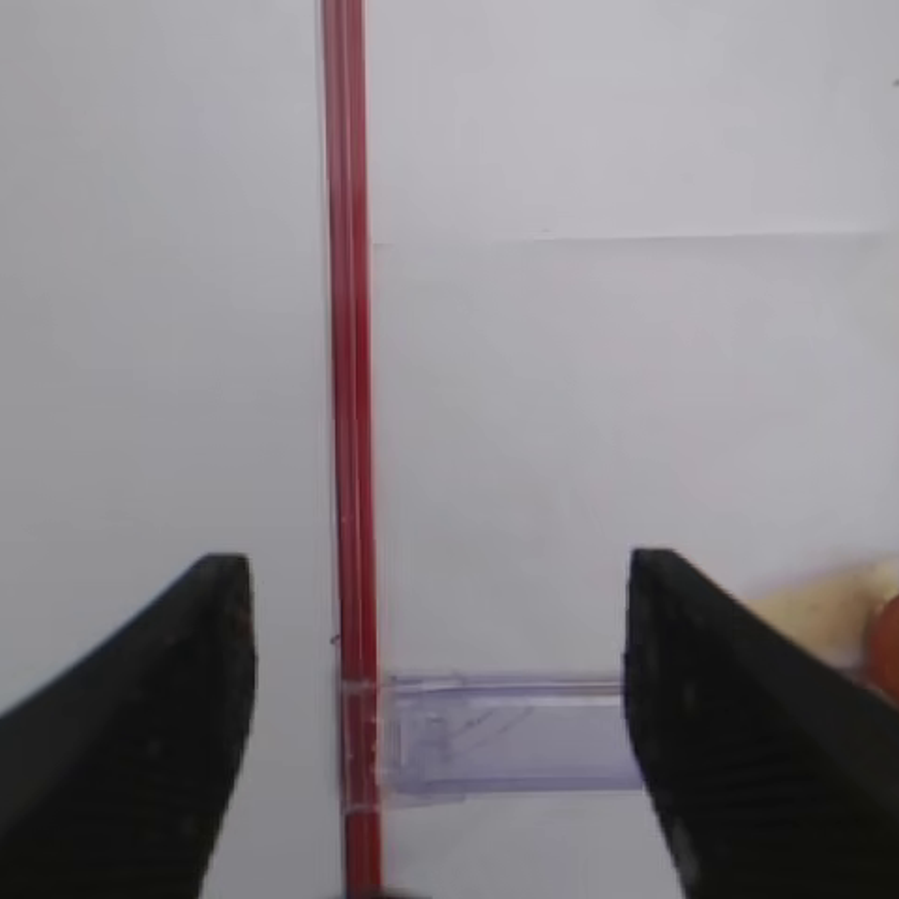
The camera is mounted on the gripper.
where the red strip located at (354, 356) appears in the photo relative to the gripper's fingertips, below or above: above
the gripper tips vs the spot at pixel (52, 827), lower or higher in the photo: higher
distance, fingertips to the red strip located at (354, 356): 141 millimetres
